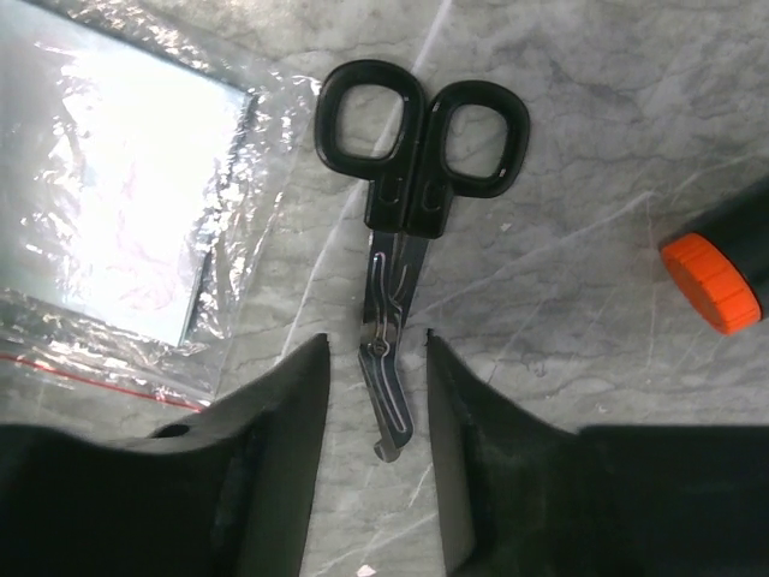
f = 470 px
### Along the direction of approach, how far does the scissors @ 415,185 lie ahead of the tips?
1.3 inches

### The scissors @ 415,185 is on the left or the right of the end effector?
right

